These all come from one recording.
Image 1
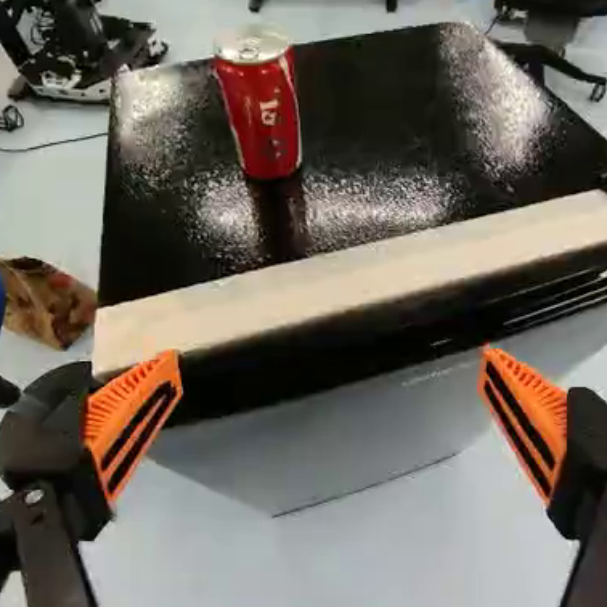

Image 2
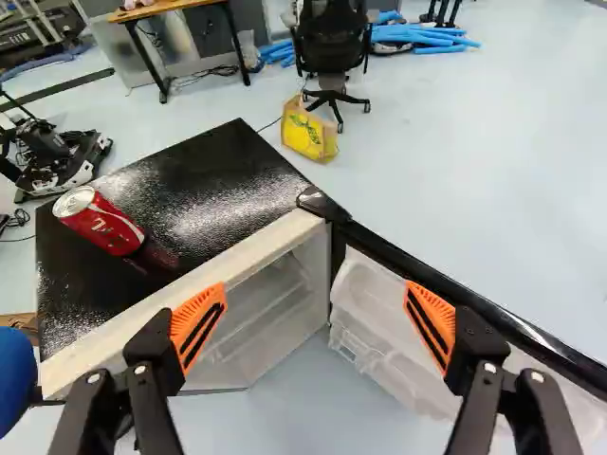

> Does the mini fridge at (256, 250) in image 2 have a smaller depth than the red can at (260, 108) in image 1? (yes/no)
no
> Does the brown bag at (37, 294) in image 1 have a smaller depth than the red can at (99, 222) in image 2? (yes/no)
no
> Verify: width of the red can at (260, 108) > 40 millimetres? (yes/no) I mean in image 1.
yes
